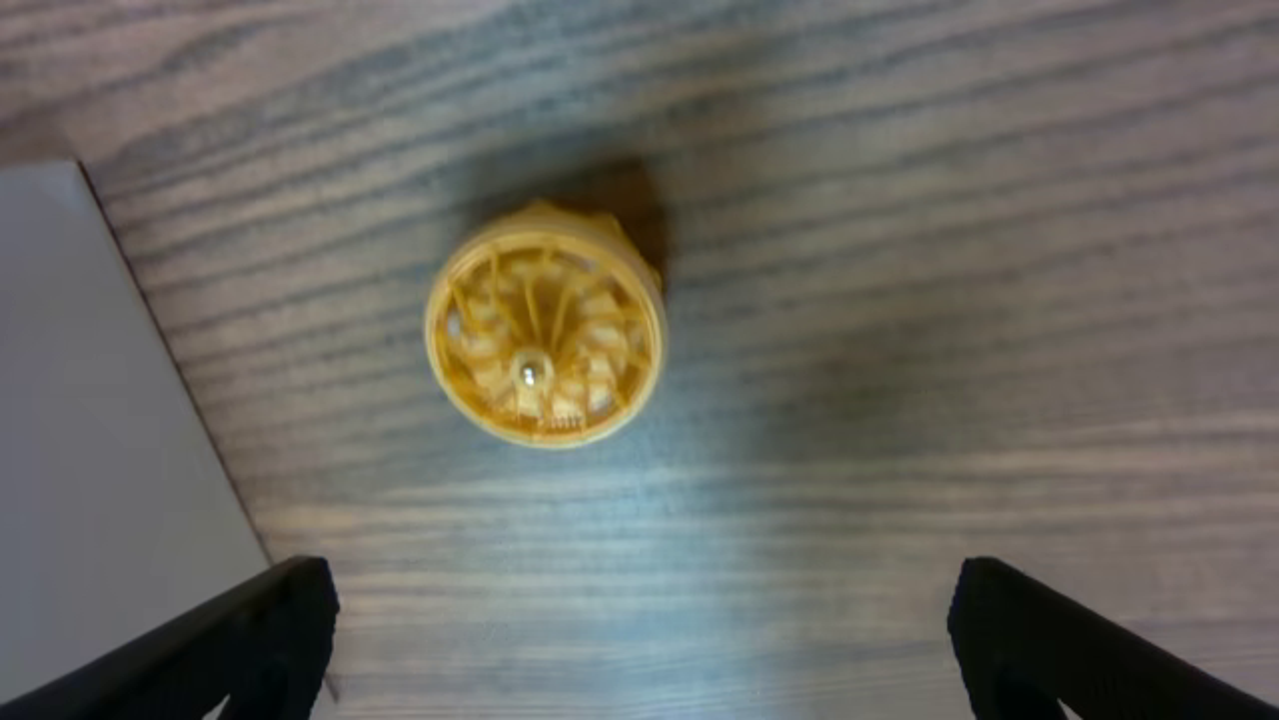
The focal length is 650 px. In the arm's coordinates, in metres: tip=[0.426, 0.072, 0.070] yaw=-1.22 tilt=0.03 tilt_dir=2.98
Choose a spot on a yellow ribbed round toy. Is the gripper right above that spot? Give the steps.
Yellow ribbed round toy: at (544, 333)
Spot straight below the gripper: (637, 415)
Gap right in the picture ≈ -0.018 m
Gap up in the picture ≈ 0.021 m
Picture right, in the arm's axes = (cos(yaw), sin(yaw)) = (cos(-1.22), sin(-1.22)) = (0.344, -0.939)
Picture up, in the arm's axes = (-sin(yaw), cos(yaw)) = (0.939, 0.344)
Move = gap right · picture right + gap up · picture up = -0.018 · (0.344, -0.939) + 0.021 · (0.939, 0.344) = (0.014, 0.024) m
New position = tip + move = (0.426, 0.072) + (0.014, 0.024) = (0.440, 0.096) m
Length of the move = √(0.014² + 0.024²) = 0.028 m
Lined up (within 0.02 m)? 0.028 ≥ 0.02, so no
